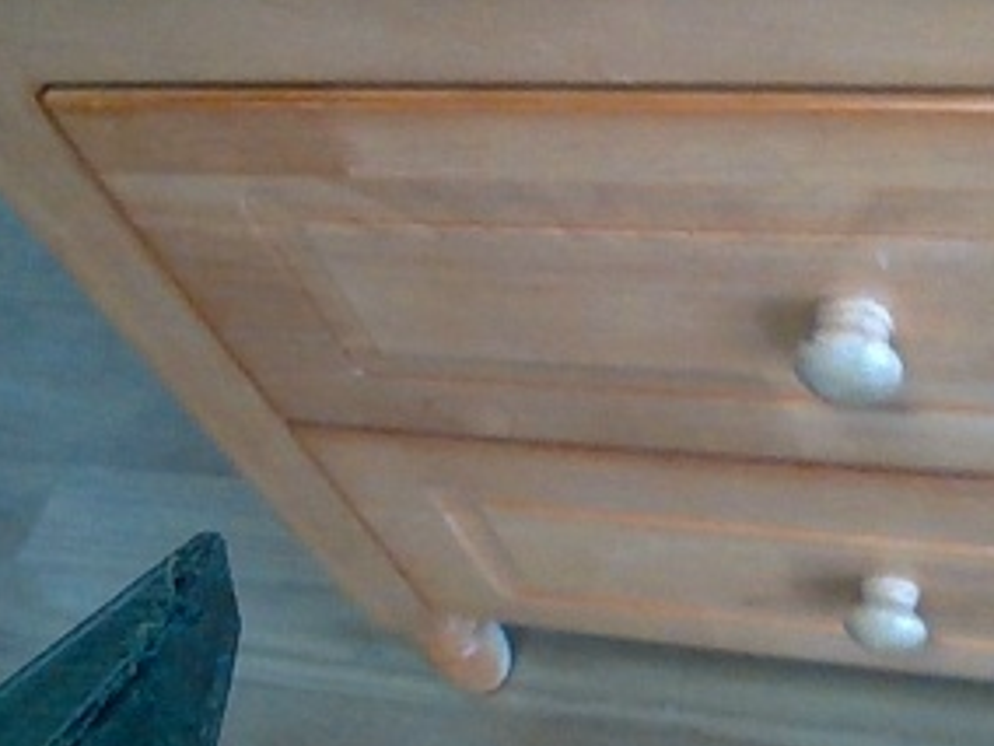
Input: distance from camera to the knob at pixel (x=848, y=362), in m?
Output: About 0.312 meters.
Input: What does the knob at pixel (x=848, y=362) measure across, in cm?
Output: About 2.1 centimeters, judging by the image.
